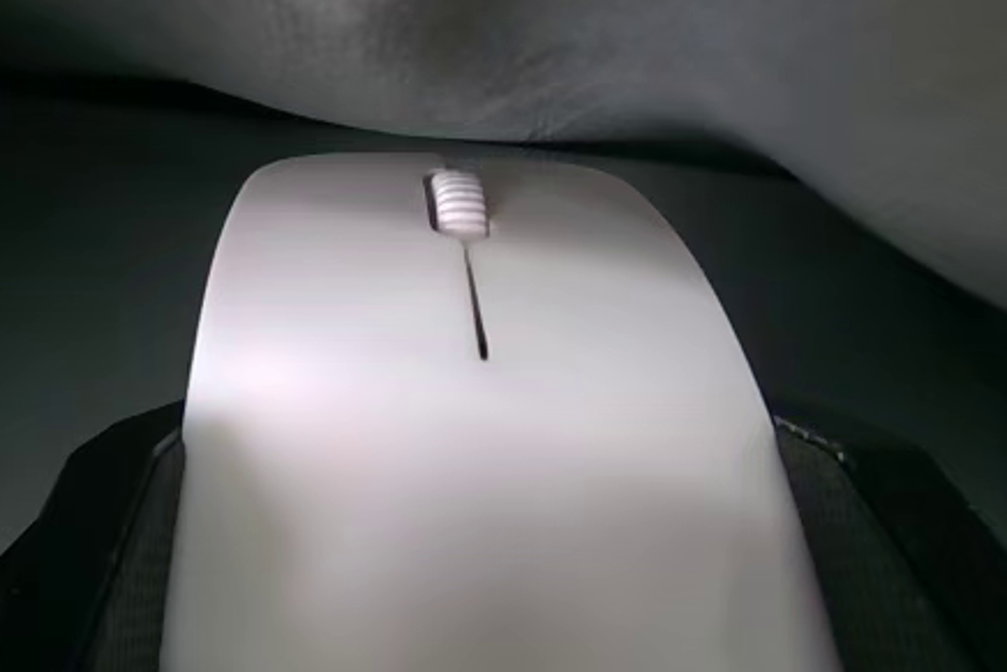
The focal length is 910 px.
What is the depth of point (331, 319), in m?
0.091
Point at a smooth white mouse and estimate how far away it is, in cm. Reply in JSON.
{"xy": [497, 636], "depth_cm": 7.3}
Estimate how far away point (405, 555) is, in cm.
7.6
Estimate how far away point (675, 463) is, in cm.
8.4
